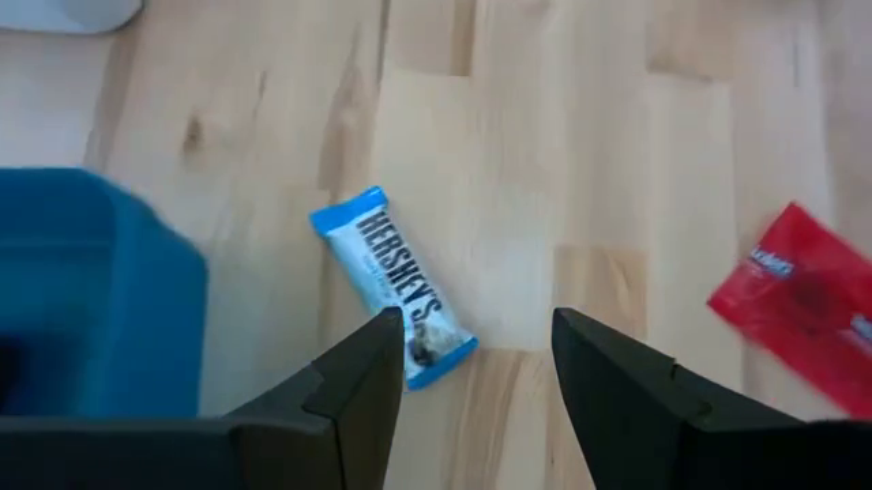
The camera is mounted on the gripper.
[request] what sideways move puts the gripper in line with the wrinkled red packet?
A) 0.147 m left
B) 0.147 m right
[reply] B)
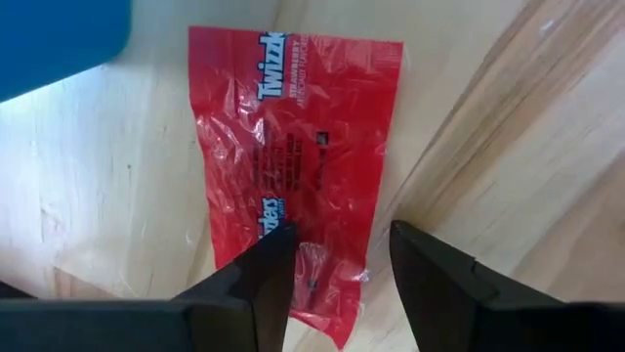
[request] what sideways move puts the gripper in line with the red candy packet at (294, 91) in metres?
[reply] 0.016 m left
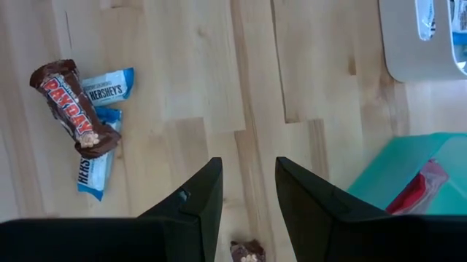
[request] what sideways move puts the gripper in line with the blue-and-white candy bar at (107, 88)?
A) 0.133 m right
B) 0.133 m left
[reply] B)
